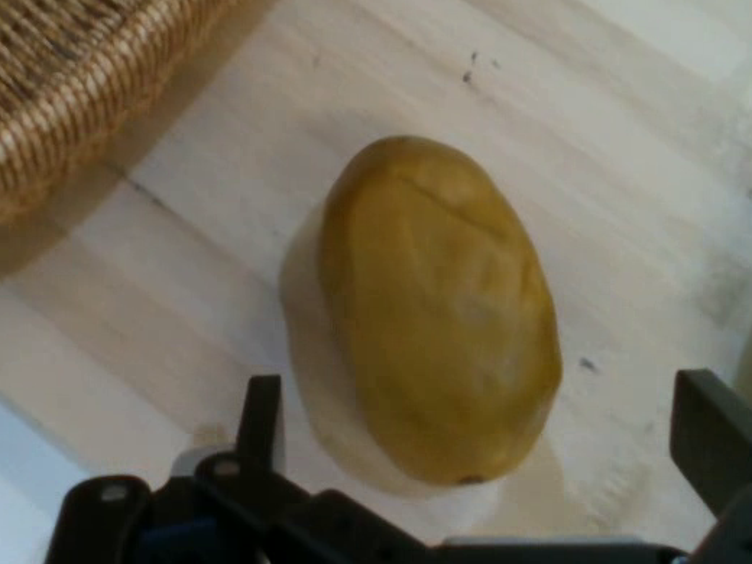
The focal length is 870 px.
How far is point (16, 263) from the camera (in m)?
0.25
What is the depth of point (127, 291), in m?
0.25
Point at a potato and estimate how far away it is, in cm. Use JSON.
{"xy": [440, 308], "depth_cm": 20.1}
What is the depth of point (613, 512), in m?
0.24
